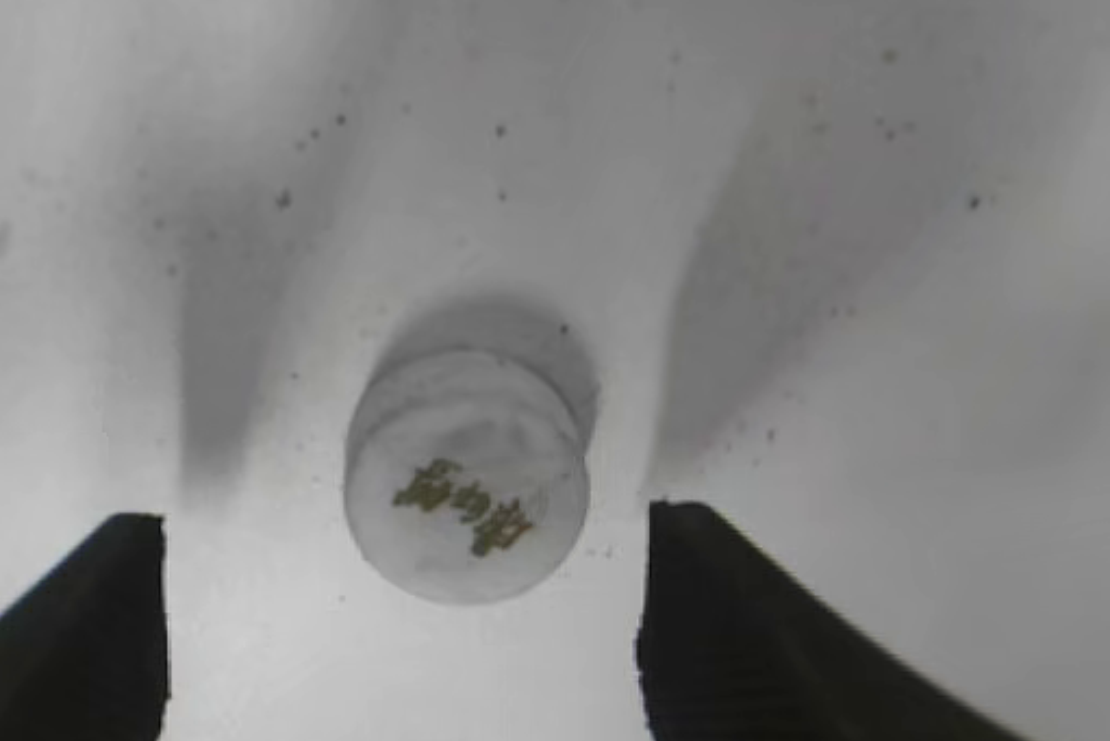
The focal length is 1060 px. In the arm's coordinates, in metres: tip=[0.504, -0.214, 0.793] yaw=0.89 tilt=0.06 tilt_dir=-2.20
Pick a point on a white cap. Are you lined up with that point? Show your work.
White cap: pixel (470, 472)
Going straight down, the gripper lands at: (412, 547)
Offset right in the picture ≈ 0.007 m
Offset up in the picture ≈ 0.009 m
Picture right, in the arm's axes = (cos(yaw), sin(yaw)) = (cos(0.89), sin(0.89)) = (0.629, 0.777)
Picture up, in the arm's axes = (-sin(yaw), cos(yaw)) = (-0.777, 0.629)
Move = offset right × picture right + offset up × picture up = 0.007 × (0.629, 0.777) + 0.009 × (-0.777, 0.629) = (-0.003, 0.011) m
Target = tip + move = (0.504, -0.214) + (-0.003, 0.011) = (0.501, -0.203) m
Length of the move = √((-0.003)² + 0.011²) = 0.011 m
Lined up (within 0.02 m)? 0.011 < 0.02, so yes
